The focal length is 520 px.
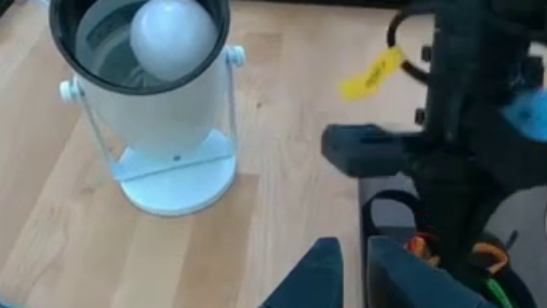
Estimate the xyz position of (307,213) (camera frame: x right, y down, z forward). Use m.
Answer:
(0.029, 0.051, 0.446)

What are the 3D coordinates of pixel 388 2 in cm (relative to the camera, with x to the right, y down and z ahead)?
(14.5, -19.1, 65.5)

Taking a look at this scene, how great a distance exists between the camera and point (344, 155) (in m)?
0.288

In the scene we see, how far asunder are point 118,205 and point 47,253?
6.7cm

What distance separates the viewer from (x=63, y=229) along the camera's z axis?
1.441 ft

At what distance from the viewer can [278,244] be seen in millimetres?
426

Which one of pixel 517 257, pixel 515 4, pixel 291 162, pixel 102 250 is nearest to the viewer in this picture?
pixel 515 4

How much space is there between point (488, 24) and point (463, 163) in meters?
0.080

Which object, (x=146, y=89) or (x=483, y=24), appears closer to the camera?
(x=483, y=24)

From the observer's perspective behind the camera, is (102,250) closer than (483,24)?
No

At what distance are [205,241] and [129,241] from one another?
6.1 cm

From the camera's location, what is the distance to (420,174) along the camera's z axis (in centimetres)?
30.6

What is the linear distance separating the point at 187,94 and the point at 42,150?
23.9 centimetres

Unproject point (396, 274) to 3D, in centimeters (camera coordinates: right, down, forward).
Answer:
(2.0, 2.0, 8.5)

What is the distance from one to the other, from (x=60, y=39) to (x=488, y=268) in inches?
12.89

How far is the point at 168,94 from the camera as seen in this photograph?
318 mm

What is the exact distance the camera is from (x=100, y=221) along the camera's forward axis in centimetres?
44.4

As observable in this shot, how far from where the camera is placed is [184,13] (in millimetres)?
340

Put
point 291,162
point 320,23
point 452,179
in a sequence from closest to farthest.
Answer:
point 452,179, point 291,162, point 320,23

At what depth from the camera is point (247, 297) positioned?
39.4 cm

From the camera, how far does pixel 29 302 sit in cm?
39.6

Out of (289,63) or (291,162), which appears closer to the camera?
(291,162)

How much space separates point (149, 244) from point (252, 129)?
152 mm
